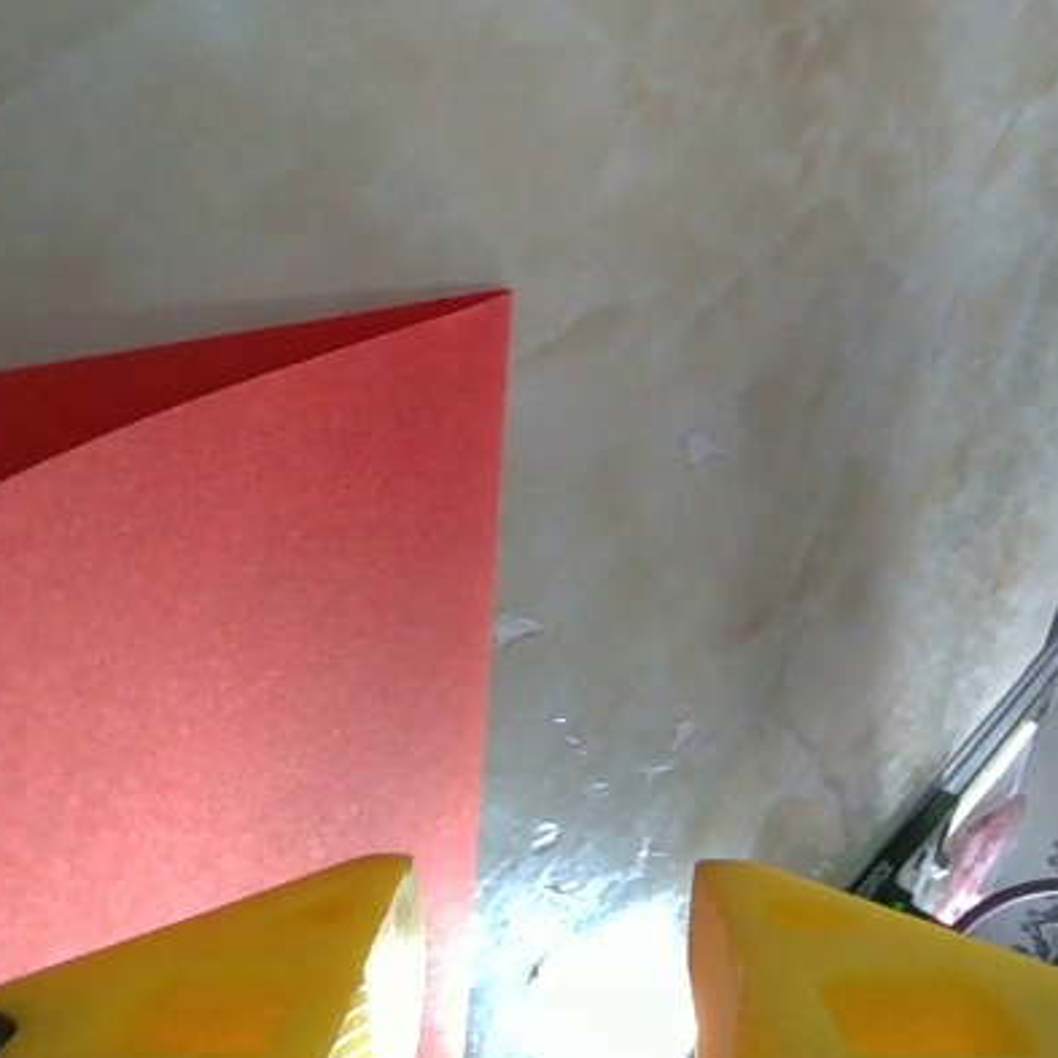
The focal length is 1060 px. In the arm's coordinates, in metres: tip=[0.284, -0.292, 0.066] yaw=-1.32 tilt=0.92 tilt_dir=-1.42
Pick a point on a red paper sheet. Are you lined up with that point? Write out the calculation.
Red paper sheet: at (162, 674)
Spot straight below the gripper: (221, 694)
Offset right in the image ≈ -0.007 m
Offset up in the image ≈ 0.007 m
Image right, in the arm's axes = (cos(yaw), sin(yaw)) = (cos(-1.32), sin(-1.32)) = (0.248, -0.969)
Image up, in the arm's axes = (-sin(yaw), cos(yaw)) = (0.969, 0.248)
Move = offset right · image right + offset up · image up = -0.007 · (0.248, -0.969) + 0.007 · (0.969, 0.248) = (0.005, 0.009) m
Goal = tip + move = (0.284, -0.292) + (0.005, 0.009) = (0.289, -0.283) m
Length of the move = √(0.005² + 0.009²) = 0.010 m
Lined up (within 0.02 m)? 0.010 < 0.02, so yes
